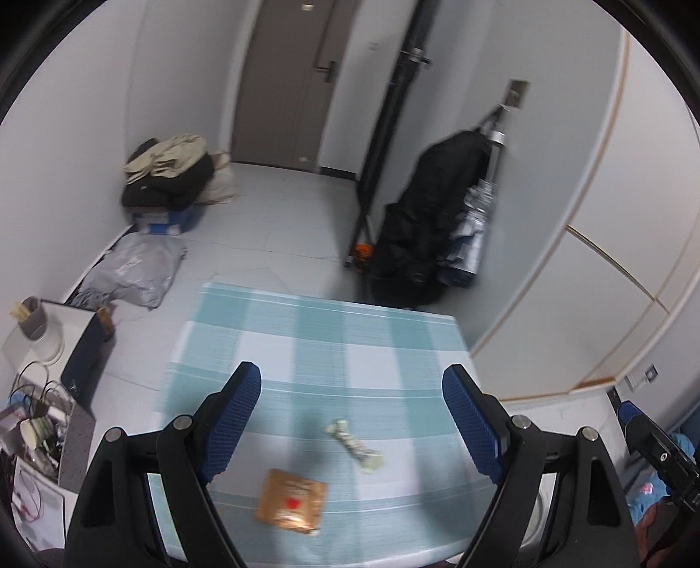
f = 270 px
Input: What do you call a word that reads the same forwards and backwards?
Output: A palindrome
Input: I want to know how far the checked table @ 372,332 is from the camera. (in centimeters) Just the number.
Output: 39.5
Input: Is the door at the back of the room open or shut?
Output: The door is shut.
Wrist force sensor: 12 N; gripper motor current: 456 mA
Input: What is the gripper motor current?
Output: The gripper motor current is 456 mA.
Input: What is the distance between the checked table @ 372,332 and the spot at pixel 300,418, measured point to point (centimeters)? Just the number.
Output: 17.1
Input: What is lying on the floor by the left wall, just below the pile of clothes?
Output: A grey plastic bag
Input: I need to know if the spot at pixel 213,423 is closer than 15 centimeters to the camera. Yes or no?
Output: Yes
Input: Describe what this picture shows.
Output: A gripper with two dark fingers is held over a table with a teal and white checked cloth, on which lie a small brown packet and a twisted pale wrapper, with a room and a door beyond.
